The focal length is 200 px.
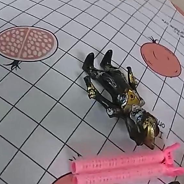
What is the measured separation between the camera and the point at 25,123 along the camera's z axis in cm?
16.6

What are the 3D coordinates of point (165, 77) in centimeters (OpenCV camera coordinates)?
(9.6, -2.2, 25.2)

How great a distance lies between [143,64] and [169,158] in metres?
0.13

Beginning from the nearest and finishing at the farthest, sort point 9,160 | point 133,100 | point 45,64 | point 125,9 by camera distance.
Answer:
point 9,160
point 133,100
point 45,64
point 125,9

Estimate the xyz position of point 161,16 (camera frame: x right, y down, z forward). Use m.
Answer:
(0.131, -0.146, 0.341)

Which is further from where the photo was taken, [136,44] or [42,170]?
[136,44]

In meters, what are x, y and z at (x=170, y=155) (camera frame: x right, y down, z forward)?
(0.074, 0.056, 0.167)

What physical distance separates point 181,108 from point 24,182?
198 mm

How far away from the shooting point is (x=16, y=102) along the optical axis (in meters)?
0.17

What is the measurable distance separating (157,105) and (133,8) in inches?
7.46

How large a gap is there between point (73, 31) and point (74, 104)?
4.13 inches

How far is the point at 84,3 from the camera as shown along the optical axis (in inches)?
11.26

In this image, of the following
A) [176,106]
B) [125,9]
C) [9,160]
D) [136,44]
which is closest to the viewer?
[9,160]

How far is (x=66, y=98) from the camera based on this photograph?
19.1cm

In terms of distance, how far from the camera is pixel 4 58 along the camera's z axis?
0.20m

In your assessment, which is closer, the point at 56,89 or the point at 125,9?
the point at 56,89

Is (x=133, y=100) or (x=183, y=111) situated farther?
(x=183, y=111)

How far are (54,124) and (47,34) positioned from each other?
11.6cm

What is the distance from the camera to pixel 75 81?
0.20m

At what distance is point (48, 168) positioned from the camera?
152 mm

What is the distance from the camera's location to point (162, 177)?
177 millimetres

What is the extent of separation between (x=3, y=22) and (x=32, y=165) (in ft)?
0.59

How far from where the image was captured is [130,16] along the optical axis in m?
0.30
